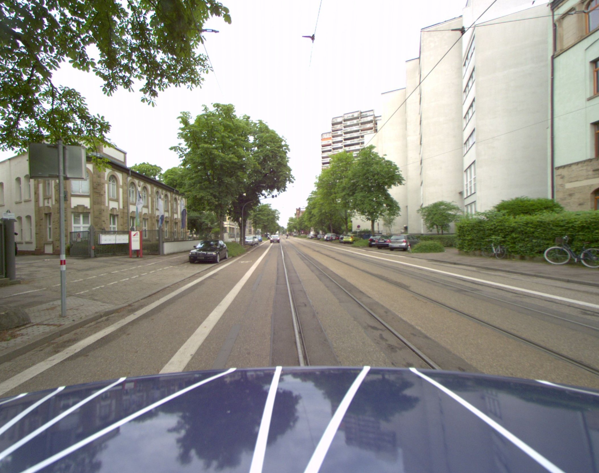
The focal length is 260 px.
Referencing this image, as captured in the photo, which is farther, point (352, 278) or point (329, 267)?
point (329, 267)

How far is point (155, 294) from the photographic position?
7.68m

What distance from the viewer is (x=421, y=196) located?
3739cm

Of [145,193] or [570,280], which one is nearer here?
[570,280]

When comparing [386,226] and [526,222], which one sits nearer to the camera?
[526,222]

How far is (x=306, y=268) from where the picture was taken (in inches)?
488

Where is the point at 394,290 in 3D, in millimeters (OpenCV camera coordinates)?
(2622, 1516, 7500)

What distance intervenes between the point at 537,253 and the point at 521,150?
15555 mm

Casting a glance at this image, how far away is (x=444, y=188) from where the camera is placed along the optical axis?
104ft

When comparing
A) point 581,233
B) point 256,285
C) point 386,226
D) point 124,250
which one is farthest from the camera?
point 386,226

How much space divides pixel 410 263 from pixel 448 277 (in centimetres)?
427

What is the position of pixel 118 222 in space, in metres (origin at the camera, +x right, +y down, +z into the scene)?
(-16.56, -1.32, 22.48)

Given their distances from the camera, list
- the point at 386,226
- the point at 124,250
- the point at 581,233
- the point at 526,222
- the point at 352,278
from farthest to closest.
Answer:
1. the point at 386,226
2. the point at 124,250
3. the point at 526,222
4. the point at 581,233
5. the point at 352,278

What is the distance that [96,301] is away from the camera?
21.9 ft

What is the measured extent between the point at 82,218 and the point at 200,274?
15453 millimetres

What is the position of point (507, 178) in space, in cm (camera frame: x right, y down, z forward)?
(1740, -488, 2350)

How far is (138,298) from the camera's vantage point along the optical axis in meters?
7.10

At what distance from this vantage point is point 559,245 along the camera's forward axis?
1130cm

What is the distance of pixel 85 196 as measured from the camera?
19436 mm

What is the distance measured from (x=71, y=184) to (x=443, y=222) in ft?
97.5

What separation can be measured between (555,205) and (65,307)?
68.1 feet

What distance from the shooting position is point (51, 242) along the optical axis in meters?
19.0

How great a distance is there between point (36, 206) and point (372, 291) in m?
27.3
